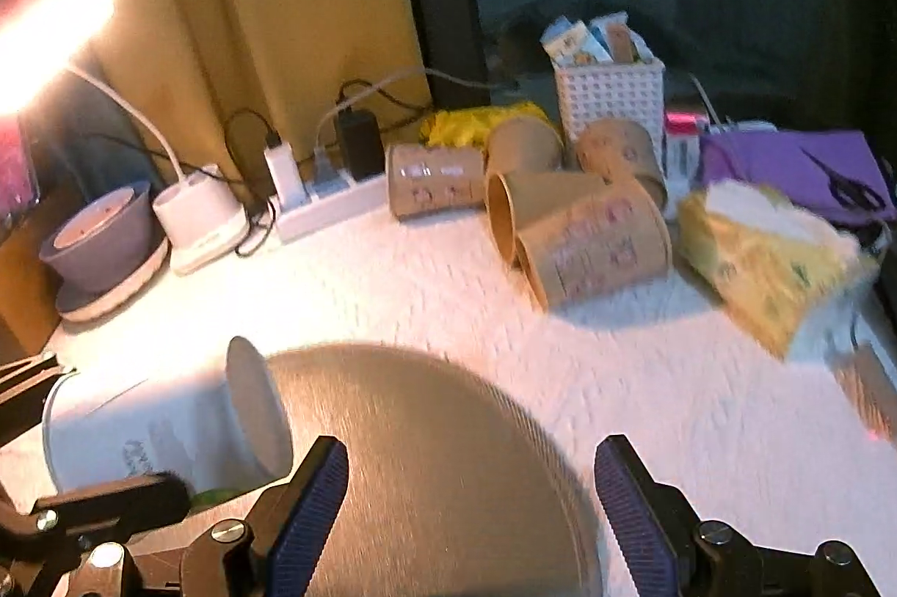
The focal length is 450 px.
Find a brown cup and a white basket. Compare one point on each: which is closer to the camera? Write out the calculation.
Brown cup: at (609, 240), depth ≈ 25.2 cm
White basket: at (593, 92), depth ≈ 35.5 cm
Compare the depths: 25.2 < 35.5
Closer: brown cup
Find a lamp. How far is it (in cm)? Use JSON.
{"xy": [202, 218], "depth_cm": 43.2}
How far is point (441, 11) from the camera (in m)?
0.404
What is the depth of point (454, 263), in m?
0.349
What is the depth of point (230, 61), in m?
0.374
